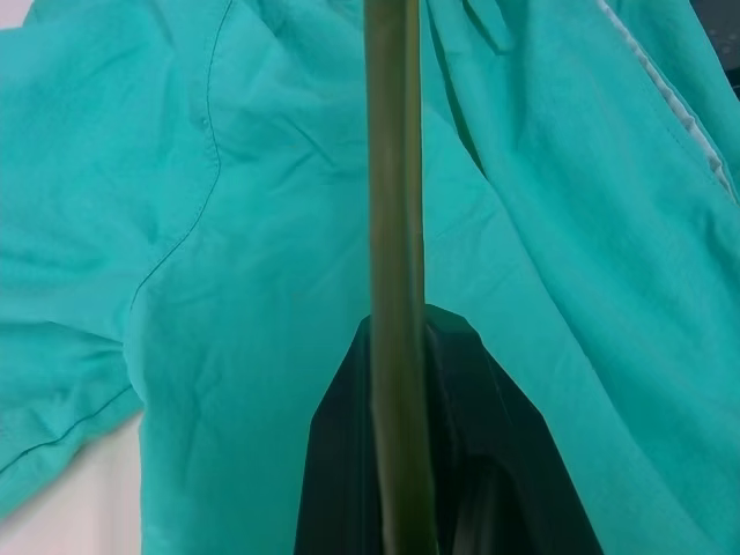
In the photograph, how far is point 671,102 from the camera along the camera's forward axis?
0.160 metres

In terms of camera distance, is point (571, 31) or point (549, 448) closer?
point (549, 448)

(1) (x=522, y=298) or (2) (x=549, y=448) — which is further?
(1) (x=522, y=298)

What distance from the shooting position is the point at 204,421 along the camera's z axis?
0.140m

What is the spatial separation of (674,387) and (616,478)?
0.034 meters

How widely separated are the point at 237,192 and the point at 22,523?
5.59 inches

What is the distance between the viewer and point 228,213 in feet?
0.573

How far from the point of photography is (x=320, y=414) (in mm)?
69

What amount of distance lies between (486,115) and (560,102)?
0.026 m

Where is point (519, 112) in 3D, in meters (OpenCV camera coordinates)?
(0.055, -0.062, 0.166)

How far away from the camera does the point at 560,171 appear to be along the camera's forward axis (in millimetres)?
155

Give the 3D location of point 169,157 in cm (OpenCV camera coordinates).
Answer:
(-8.4, -5.1, 18.9)

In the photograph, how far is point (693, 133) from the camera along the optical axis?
156mm

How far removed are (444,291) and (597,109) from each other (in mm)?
85

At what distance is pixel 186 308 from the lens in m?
0.157

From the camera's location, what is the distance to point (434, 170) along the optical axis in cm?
15.3

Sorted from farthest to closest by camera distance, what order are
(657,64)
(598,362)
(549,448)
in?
(657,64), (598,362), (549,448)

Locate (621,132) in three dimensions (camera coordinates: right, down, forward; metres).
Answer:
(0.086, -0.051, 0.155)

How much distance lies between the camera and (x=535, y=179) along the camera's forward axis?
160mm

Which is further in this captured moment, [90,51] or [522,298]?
[90,51]

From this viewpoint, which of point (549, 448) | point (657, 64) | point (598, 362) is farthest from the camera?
point (657, 64)

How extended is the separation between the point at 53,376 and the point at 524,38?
0.214 metres
